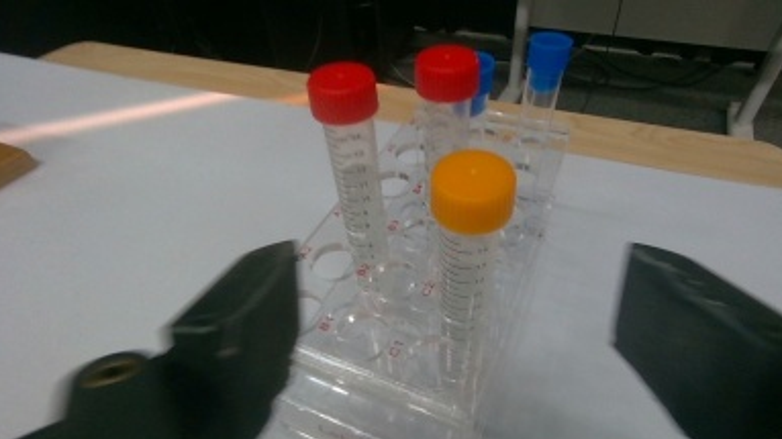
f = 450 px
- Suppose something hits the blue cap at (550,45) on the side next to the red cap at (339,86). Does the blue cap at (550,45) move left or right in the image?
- Right
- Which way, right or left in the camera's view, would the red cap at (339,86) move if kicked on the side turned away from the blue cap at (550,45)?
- Right
